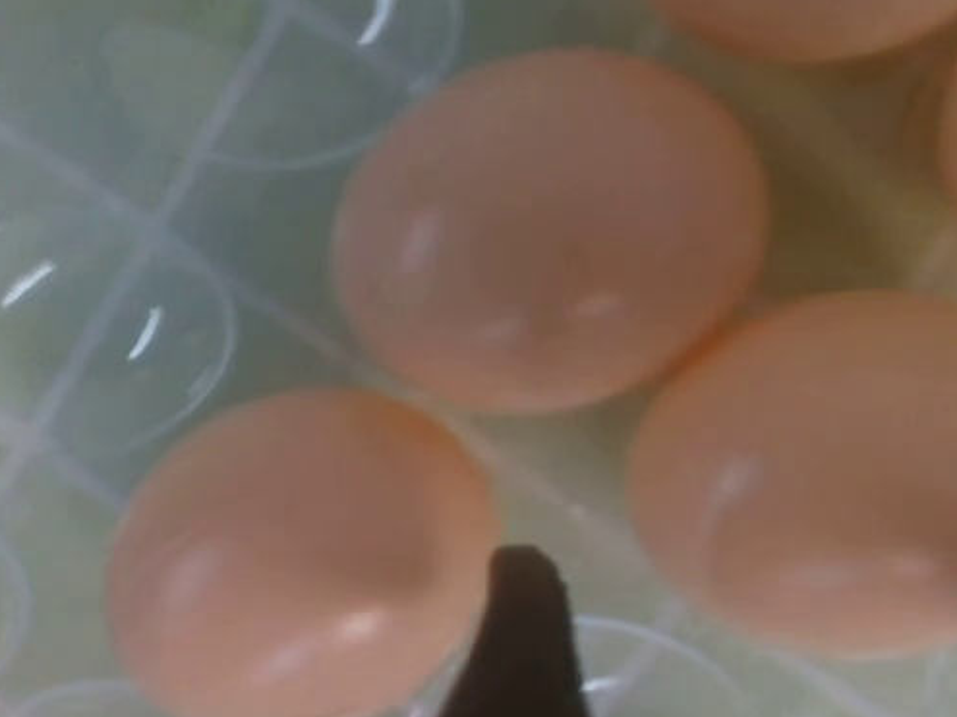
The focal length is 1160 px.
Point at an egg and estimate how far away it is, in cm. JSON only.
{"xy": [826, 478], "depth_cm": 12.8}
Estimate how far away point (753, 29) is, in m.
0.137
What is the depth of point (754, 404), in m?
0.132
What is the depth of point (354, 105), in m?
0.171
